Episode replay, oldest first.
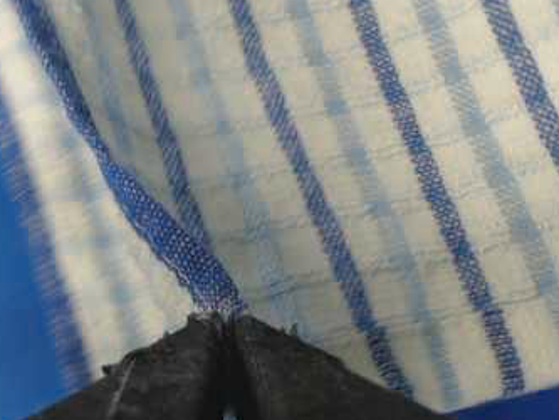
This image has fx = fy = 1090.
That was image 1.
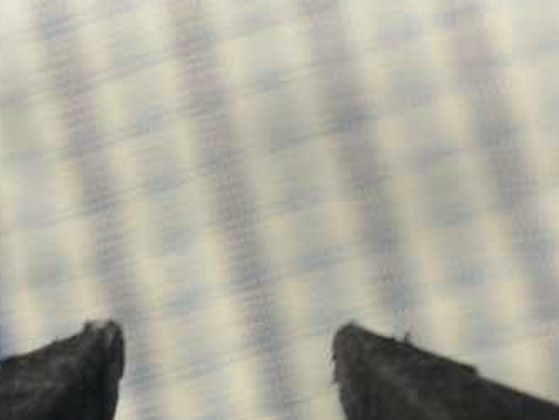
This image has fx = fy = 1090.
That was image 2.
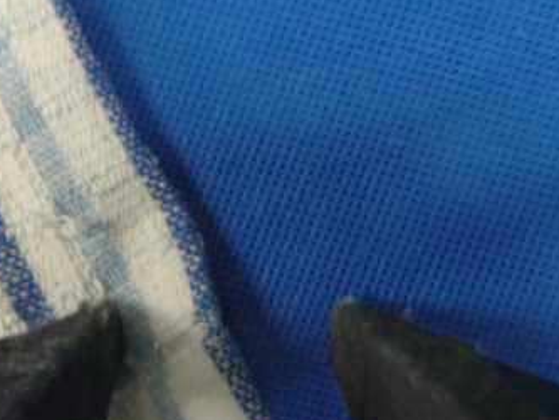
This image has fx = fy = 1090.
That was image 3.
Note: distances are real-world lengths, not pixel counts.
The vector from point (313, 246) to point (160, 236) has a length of 2 cm.
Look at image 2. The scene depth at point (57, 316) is 23 cm.
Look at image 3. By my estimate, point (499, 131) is 17 cm from the camera.
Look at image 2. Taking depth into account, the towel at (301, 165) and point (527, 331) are 6 cm apart.
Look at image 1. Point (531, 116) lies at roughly 24 cm from the camera.
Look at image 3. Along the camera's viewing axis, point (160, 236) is 16 cm out.
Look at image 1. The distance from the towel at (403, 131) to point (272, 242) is 4 cm.
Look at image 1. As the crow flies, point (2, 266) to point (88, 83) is 5 cm.
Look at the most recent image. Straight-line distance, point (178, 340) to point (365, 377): 3 cm.
